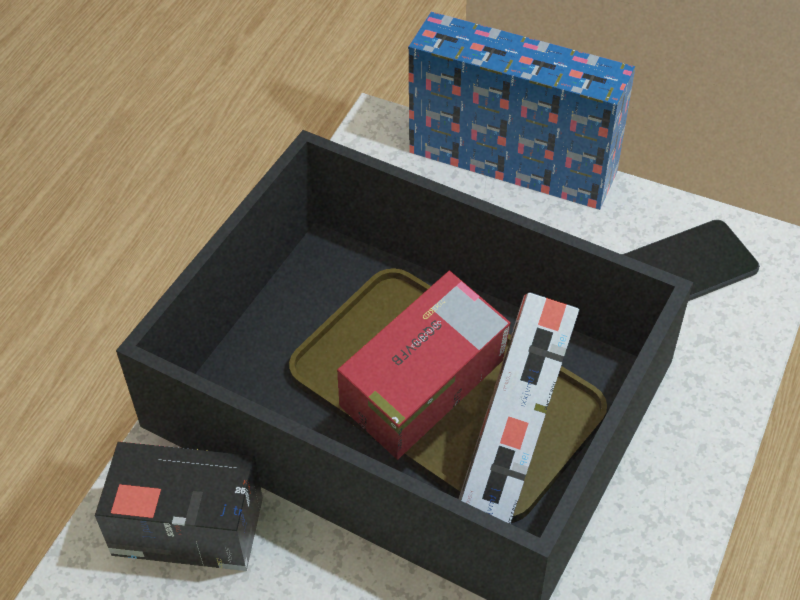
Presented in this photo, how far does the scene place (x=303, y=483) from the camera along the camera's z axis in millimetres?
1073

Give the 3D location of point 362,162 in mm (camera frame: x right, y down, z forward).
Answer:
(-35, -130, 1203)

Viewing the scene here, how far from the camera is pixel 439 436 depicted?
1.15 meters

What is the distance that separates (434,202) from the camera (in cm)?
119.0

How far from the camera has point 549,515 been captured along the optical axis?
3.609 ft

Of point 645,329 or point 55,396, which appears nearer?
point 645,329

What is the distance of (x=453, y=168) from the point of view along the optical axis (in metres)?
1.36

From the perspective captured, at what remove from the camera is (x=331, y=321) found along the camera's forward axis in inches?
47.94

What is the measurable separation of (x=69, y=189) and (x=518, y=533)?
1.59 meters

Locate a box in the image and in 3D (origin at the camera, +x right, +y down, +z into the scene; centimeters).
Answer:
[180, 505], at (-17.8, 16.7, 103.2)

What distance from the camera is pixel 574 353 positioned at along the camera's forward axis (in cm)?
120.6

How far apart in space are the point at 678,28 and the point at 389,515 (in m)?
0.86

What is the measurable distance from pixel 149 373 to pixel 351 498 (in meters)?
0.20

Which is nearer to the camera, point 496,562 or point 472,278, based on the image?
point 496,562

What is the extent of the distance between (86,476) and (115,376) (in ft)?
0.62

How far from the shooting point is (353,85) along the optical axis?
8.188 ft

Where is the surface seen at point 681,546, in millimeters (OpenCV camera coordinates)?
(240, 210, 1083)

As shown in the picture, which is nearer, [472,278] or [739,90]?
[472,278]
